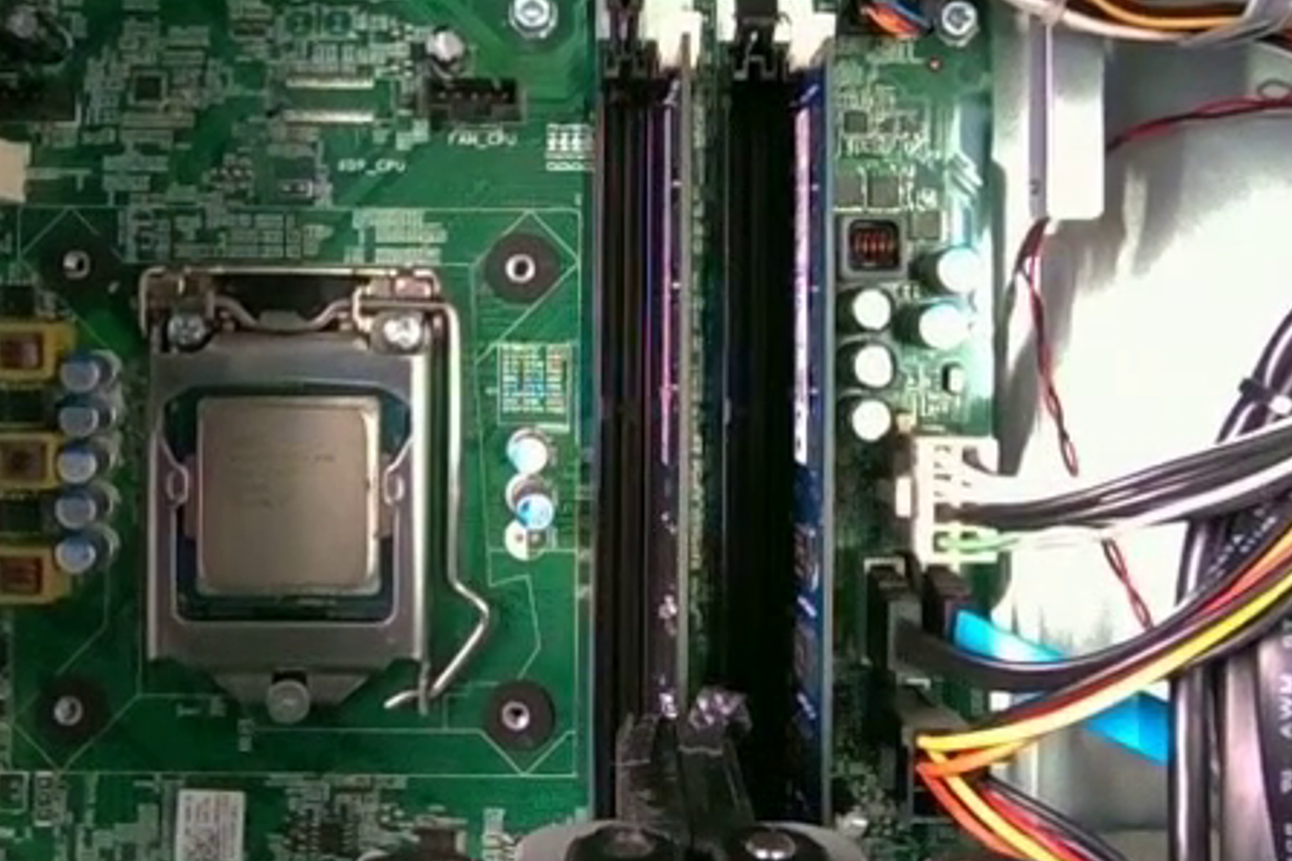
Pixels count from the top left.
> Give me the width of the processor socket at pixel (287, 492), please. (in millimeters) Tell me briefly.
The processor socket at pixel (287, 492) is roughly 30 mm across.
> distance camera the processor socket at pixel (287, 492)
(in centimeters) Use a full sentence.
From where the picture was taken, the processor socket at pixel (287, 492) is about 18.7 cm away.
